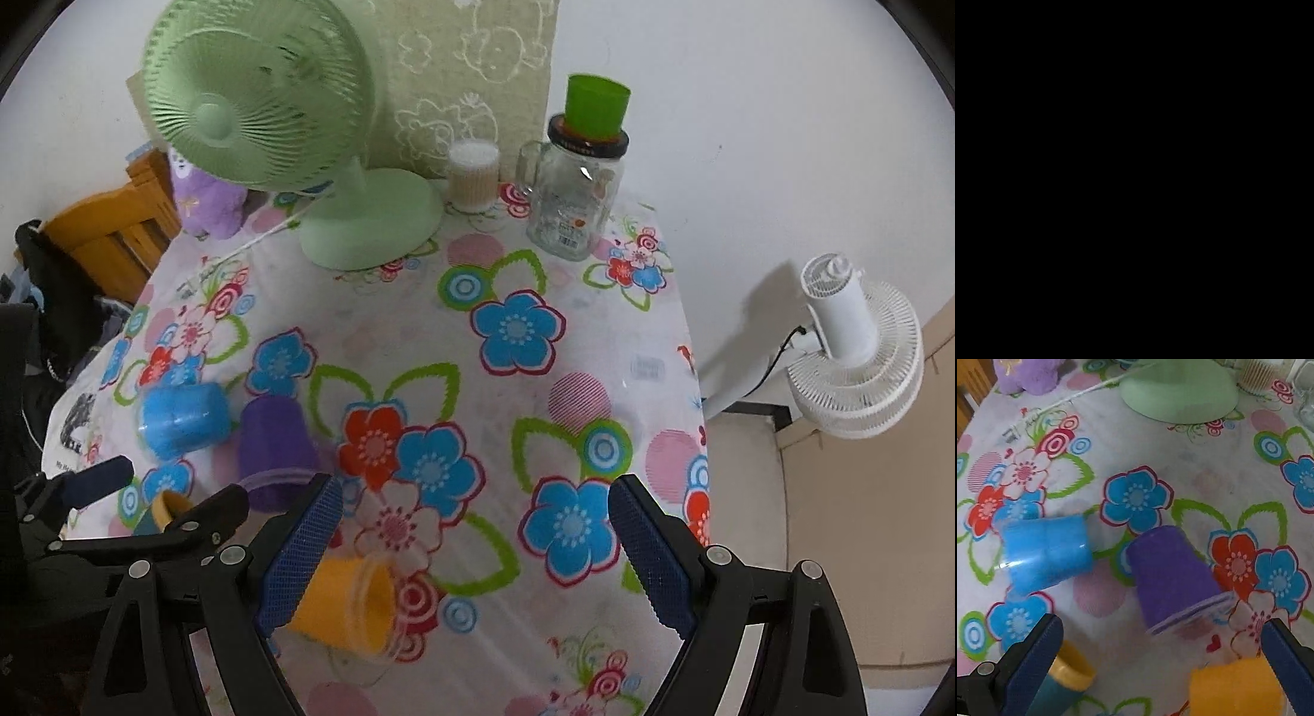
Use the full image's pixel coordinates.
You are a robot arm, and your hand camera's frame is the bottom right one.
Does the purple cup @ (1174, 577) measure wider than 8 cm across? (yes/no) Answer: No.
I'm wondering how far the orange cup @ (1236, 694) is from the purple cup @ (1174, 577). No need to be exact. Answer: 10 cm.
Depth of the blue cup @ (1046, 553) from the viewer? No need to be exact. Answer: 18 cm.
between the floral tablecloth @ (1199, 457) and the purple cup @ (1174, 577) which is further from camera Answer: The floral tablecloth.
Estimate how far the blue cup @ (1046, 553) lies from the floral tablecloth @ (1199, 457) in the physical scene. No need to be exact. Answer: 20 cm.
